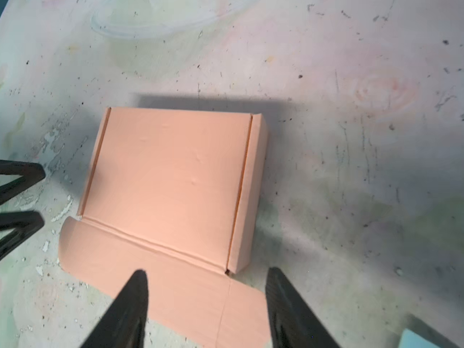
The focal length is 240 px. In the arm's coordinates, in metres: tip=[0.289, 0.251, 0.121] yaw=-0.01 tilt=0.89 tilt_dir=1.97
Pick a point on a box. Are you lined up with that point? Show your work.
Box: at (166, 212)
Going straight down, the gripper lands at: (261, 255)
Gap right in the picture ≈ -0.058 m
Gap up in the picture ≈ 0.029 m
Picture right, in the arm's axes = (cos(yaw), sin(yaw)) = (cos(-0.01), sin(-0.01)) = (1.000, -0.010)
Picture up, in the arm's axes = (-sin(yaw), cos(yaw)) = (0.010, 1.000)
Move = gap right × picture right + gap up × picture up = -0.058 × (1.000, -0.010) + 0.029 × (0.010, 1.000) = (-0.058, 0.030) m
Goal = tip + move = (0.289, 0.251) + (-0.058, 0.030) = (0.231, 0.281) m
Distance to move = √((-0.058)² + 0.030²) = 0.065 m
Lined up (within 0.02 m)? 0.065 ≥ 0.02, so no
